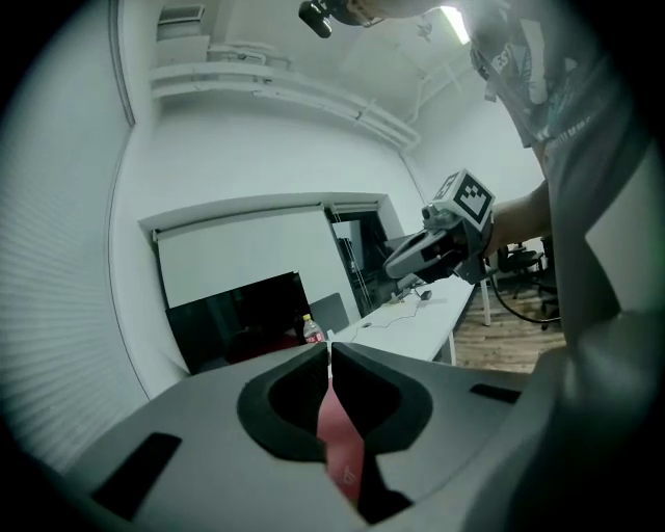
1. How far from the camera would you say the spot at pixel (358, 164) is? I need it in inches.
61.0 inches
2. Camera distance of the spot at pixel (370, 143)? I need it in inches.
72.6 inches
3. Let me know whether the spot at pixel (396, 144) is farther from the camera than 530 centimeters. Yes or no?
No
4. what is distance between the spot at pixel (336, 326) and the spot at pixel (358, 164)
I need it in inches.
65.2 inches
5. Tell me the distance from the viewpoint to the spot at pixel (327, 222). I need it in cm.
132.7 centimeters
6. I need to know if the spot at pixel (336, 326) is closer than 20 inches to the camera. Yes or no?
No
